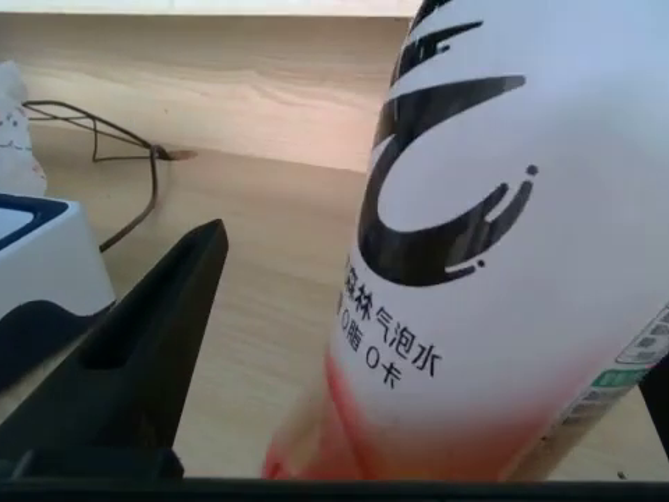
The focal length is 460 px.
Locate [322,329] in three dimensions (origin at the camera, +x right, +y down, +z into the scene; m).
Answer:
(-0.007, 0.054, 0.314)

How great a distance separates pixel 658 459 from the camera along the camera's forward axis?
212 millimetres

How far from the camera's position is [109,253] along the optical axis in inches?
16.59

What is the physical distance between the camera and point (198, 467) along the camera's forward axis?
0.226 metres

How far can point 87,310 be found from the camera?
27.7 cm

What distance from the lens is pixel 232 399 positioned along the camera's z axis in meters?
0.264

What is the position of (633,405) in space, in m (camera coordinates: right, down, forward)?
(0.168, 0.087, 0.242)

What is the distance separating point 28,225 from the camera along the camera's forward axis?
0.809 ft

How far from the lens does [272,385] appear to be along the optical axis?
0.271 meters

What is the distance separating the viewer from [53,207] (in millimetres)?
258

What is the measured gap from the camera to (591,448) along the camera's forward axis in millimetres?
221

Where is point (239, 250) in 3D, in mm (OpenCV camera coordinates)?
(-84, -1, 418)
